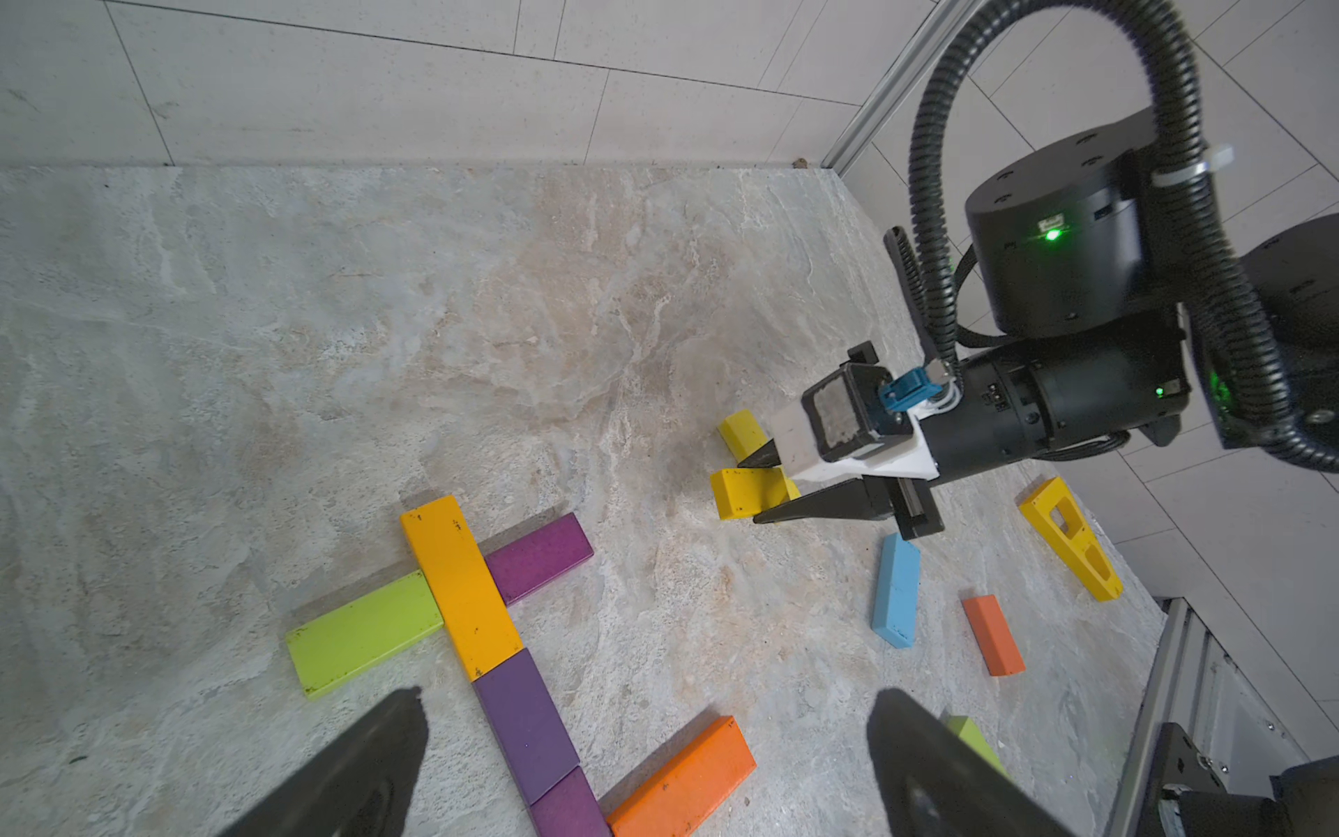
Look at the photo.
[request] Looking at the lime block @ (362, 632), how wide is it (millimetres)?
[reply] approximately 30 mm
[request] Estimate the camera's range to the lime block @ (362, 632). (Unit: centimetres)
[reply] approximately 21.8 cm
